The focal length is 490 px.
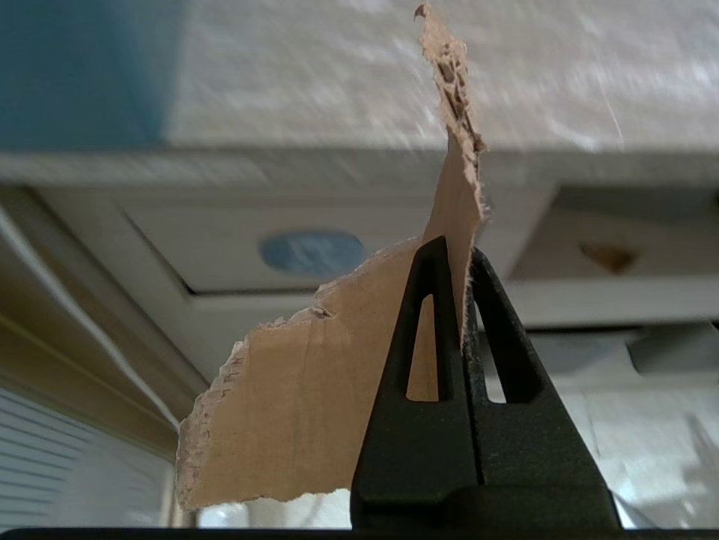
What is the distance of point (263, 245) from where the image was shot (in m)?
0.45

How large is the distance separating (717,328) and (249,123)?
90.6cm

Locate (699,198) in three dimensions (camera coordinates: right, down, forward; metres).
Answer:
(0.528, -0.112, 0.706)

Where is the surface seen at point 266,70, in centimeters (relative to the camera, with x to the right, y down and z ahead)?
(-5.5, -12.0, 29.9)

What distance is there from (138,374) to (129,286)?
0.16m

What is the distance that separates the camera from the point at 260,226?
417 mm

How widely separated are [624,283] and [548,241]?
133 millimetres

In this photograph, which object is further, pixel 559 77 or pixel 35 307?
pixel 35 307

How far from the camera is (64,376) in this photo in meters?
0.54

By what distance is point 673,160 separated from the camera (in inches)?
11.74

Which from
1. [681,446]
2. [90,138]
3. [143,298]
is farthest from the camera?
[681,446]

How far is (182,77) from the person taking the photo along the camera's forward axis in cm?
29.2

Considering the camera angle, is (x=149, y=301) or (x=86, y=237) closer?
(x=86, y=237)

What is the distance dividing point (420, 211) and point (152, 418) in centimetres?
58.4

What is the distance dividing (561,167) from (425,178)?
88 mm

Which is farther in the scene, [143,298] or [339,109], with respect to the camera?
[143,298]

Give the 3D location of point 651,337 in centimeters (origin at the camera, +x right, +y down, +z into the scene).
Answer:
(62.1, 14.2, 97.3)

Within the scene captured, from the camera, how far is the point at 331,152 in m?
0.28

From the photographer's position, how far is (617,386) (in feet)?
3.54

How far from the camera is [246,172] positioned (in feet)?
0.95

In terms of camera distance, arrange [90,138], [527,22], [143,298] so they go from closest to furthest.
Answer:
[90,138] < [527,22] < [143,298]

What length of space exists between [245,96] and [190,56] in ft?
0.15

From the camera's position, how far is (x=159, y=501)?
865 millimetres
